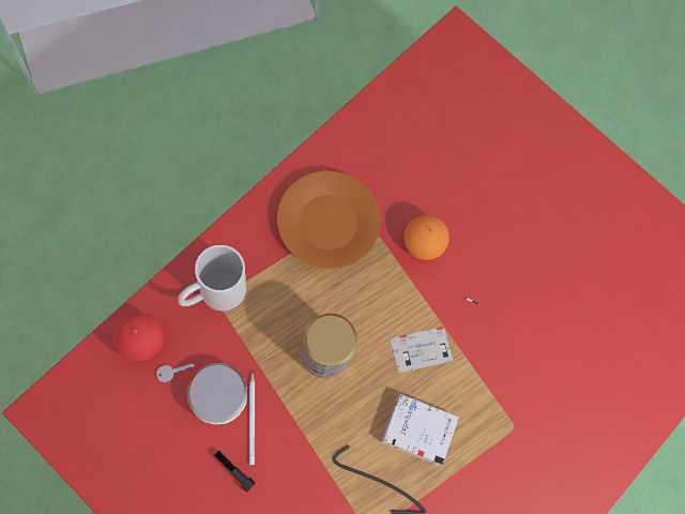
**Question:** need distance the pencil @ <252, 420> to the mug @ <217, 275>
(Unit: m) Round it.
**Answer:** 0.2 m.

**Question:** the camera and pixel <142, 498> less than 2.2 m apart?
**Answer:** Yes.

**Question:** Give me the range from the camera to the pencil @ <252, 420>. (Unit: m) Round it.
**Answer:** 1.2 m.

